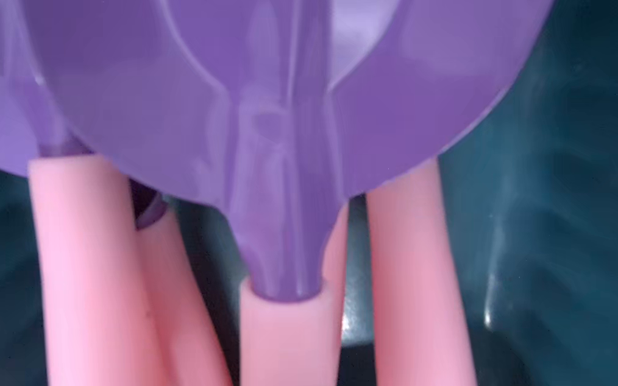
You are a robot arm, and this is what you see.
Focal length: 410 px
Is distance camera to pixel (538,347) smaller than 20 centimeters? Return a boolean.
true

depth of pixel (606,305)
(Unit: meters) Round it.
Its depth is about 0.10 meters.

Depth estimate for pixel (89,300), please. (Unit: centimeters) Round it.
Approximately 7 centimeters.

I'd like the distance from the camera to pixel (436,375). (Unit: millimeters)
It's 93 millimeters away.

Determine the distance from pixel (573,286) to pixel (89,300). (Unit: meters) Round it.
That's roughly 0.11 meters.

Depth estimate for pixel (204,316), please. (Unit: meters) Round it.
It's roughly 0.11 meters from the lens.

